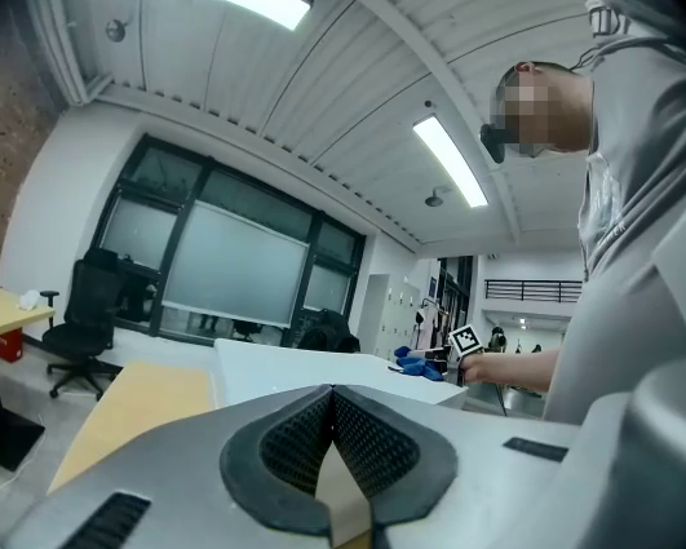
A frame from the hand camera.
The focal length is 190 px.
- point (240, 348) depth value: 32 centimeters.
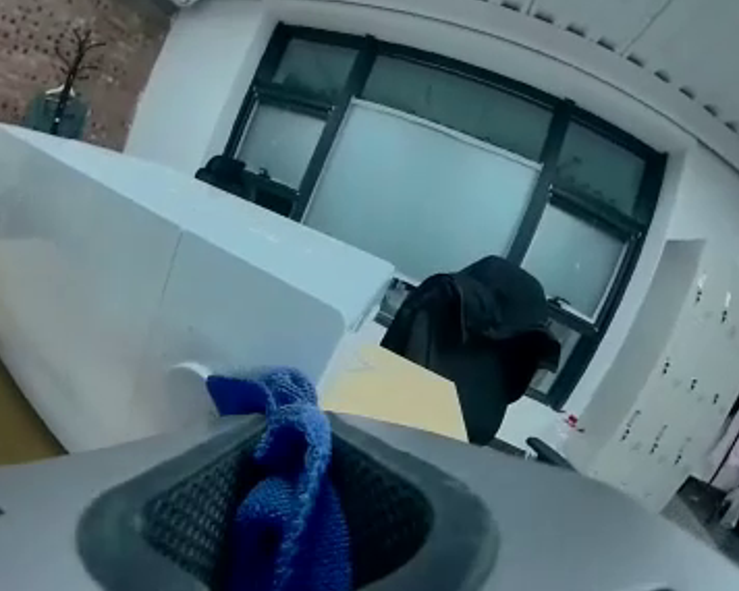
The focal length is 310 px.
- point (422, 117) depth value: 247 centimeters.
